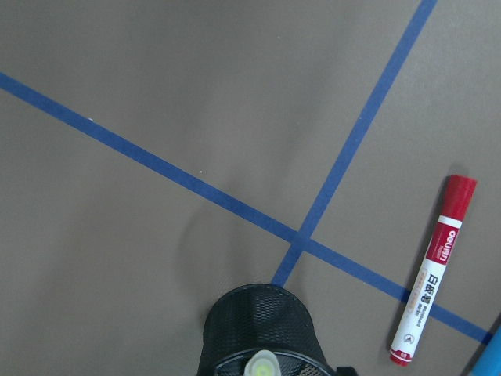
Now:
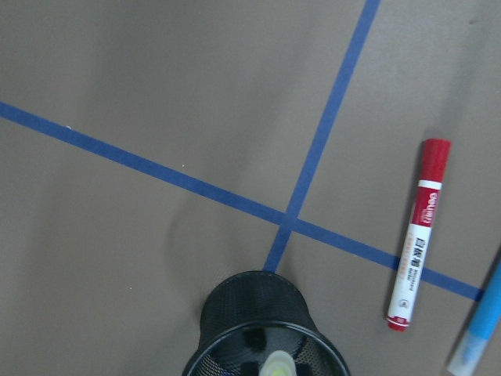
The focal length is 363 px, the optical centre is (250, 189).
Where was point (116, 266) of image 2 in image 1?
[121, 264]
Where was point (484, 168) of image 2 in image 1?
out of view
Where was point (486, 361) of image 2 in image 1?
out of view
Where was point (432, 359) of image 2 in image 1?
out of view
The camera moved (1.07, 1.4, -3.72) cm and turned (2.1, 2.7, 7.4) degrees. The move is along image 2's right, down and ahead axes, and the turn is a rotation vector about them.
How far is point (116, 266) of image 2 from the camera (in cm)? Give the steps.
Same point in image 1: (121, 264)
Lens distortion: small
Corrected for the turn = (121, 264) rotated by (-2.1, -2.7, -7.4) degrees = (112, 297)
Shift in y = 297 − 266 = 31 px
Pixels from centre = 297 − 189 = 108 px
Depth = (focal length × move down − pixels from centre × move ahead) ÷ shift = (363 × 1.4 − 108 × (-3.72)) ÷ 31 = (508.2 − (-401.76)) ÷ 31 = 909.96 ÷ 31 = 29.4 cm
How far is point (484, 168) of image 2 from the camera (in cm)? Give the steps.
Same point in image 1: out of view, so can't triangulate
Estimated depth ≈ 31.3 cm
